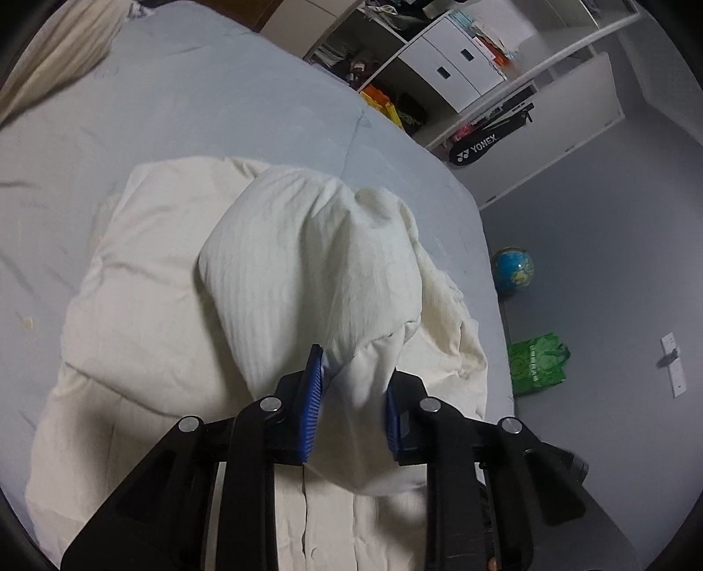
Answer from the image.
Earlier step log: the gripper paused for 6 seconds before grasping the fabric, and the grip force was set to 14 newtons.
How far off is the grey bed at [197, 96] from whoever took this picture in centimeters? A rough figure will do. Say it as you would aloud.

Thirty-three centimetres.

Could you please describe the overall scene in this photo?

A two-fingered gripper is holding up part of a cream-coloured garment that lies on a bed with a pale grey-blue cover. Beyond the bed there are white shelves holding assorted items, and a globe and a green bag are near a grey wall. The view is tilted, so the room appears at an angle.

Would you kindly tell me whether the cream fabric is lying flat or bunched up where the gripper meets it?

Bunched up

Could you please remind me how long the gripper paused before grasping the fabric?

6 seconds

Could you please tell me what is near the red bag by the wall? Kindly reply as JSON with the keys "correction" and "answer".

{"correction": "The bag by the wall is green, not red.", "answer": "A globe is near it."}

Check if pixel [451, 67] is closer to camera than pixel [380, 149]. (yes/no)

No.

